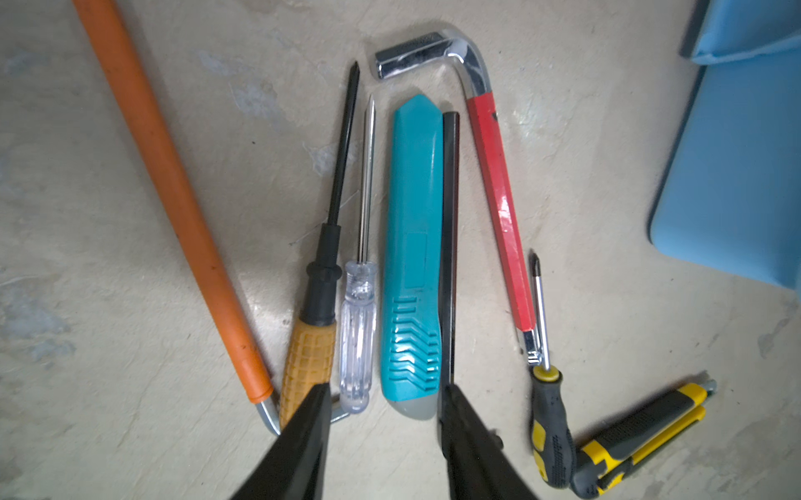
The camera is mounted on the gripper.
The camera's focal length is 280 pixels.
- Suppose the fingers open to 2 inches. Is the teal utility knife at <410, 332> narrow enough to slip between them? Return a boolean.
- true
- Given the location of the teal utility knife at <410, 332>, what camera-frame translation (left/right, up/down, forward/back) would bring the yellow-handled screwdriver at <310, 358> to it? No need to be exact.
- right 2 inches, up 0 inches, forward 1 inch
